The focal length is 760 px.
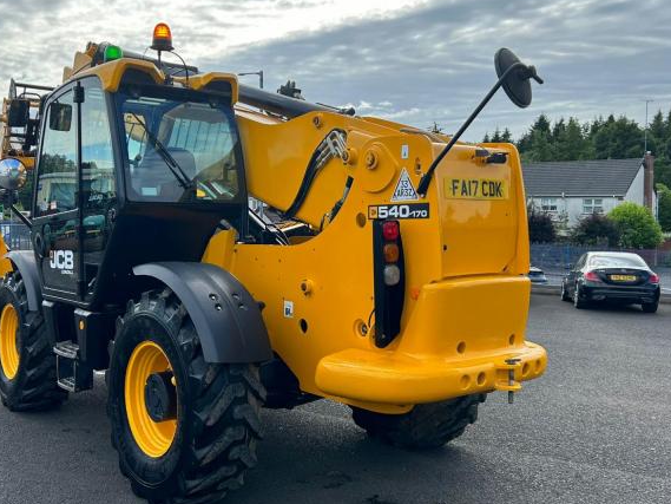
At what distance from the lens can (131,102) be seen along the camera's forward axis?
16.1 ft

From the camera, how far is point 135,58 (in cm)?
546

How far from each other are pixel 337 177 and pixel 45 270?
2.79 metres

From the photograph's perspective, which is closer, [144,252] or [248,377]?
[248,377]

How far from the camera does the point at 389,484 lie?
4.89 m

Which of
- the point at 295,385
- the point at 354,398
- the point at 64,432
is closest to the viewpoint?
the point at 354,398

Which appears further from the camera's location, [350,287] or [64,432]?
[64,432]

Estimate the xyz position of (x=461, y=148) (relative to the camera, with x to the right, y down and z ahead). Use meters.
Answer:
(0.70, -0.58, 4.26)

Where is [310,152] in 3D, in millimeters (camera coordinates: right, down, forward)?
(-158, -628, 4780)

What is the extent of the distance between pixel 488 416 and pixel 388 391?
124 inches

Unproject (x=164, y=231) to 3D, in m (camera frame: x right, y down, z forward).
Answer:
(-1.15, -0.14, 5.04)

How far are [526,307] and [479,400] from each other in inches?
36.1

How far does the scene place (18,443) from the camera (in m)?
5.58

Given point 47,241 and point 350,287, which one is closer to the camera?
point 350,287

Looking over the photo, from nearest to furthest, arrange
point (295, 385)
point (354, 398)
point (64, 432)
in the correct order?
point (354, 398) < point (295, 385) < point (64, 432)

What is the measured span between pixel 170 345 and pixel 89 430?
209cm

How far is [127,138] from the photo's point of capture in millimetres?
4880

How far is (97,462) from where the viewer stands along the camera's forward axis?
5.18 meters

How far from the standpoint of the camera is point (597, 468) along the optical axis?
17.6ft

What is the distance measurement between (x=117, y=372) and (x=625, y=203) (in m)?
39.6

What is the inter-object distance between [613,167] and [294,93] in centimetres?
5627

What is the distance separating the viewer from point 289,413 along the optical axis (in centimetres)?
649

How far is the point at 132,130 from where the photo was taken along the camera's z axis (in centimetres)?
491
